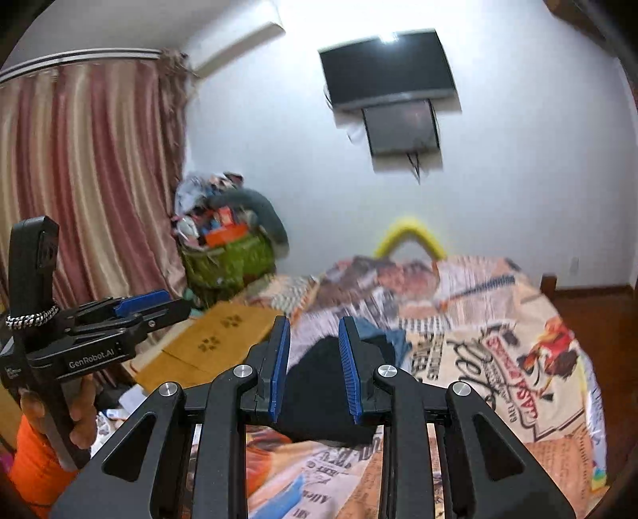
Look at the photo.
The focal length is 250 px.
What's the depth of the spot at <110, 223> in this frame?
Approximately 1.21 m.
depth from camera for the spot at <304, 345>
The spot at <304, 345> sits about 0.63 m away.
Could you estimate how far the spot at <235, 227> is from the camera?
Maybe 1.56 m.
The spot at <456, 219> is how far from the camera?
That's 1.27 m.
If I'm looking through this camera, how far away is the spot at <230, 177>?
1.69 m.
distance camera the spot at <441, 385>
Estimated at 0.37 m.
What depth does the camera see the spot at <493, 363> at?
Roughly 0.37 m.
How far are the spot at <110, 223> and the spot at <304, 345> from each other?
Roughly 1.52 m.
